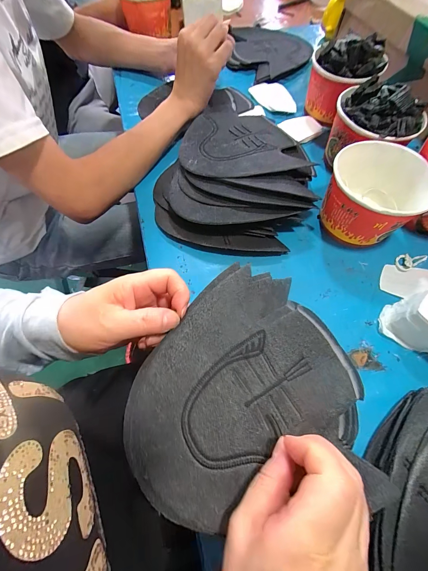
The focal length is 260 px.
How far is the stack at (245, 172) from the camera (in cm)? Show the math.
Opposite edges: (247, 98), (166, 235)
Actual size: about 23.6 cm
Size in pixels = sqrt((247 - 166)^2 + (235 - 98)^2) = 159 px
Depth = focal length * actual size / size in pixels = 260 * 23.6 / 159 = 38.6 cm
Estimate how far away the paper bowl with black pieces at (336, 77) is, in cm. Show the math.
Opposite edges: (383, 39), (308, 115)
Actual size: about 18.8 cm
Size in pixels = sqrt((383 - 308)^2 + (115 - 39)^2) = 107 px
Depth = focal length * actual size / size in pixels = 260 * 18.8 / 107 = 45.7 cm
